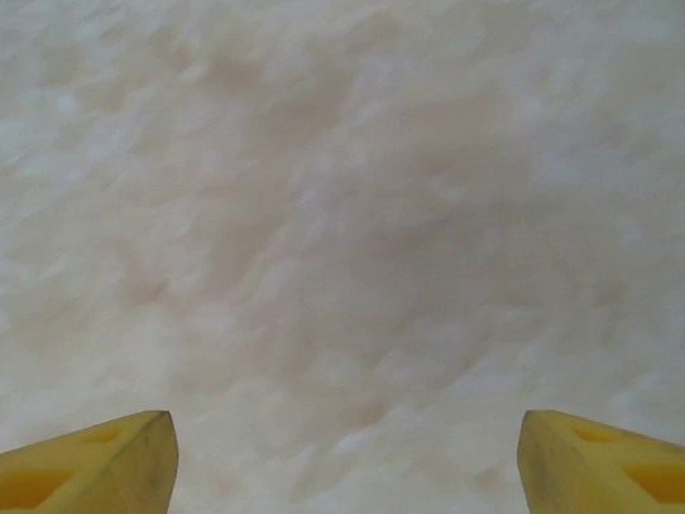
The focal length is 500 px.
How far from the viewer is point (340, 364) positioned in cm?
21.4

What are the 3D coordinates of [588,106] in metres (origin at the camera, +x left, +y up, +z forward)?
(-0.118, 0.072, 0.235)

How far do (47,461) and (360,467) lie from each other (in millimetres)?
146

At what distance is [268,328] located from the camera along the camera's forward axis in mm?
225

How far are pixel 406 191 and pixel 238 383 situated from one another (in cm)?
11.7

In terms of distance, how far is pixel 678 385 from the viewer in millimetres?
189

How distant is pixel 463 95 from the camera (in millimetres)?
249

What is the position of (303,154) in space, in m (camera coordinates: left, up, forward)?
(0.020, 0.052, 0.253)

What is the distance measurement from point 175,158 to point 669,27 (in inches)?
10.29

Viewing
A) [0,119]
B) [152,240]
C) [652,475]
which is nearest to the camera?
[652,475]

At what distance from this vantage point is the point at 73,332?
24.2cm

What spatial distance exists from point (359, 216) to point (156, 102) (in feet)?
0.464

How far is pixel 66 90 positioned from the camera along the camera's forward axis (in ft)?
0.977

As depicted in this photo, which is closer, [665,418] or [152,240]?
[665,418]

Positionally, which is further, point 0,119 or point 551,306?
point 0,119

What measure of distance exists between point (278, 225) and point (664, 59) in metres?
0.204

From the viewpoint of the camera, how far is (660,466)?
0.232 ft

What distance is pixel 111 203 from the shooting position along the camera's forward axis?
26.3 cm

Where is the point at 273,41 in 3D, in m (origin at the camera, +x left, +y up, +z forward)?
(0.040, 0.124, 0.282)

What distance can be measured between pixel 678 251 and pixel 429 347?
11.2cm

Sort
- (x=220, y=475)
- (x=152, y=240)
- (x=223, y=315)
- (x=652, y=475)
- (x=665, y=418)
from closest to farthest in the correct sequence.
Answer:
1. (x=652, y=475)
2. (x=665, y=418)
3. (x=220, y=475)
4. (x=223, y=315)
5. (x=152, y=240)

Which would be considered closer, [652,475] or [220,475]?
[652,475]

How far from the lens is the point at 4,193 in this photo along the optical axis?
279mm
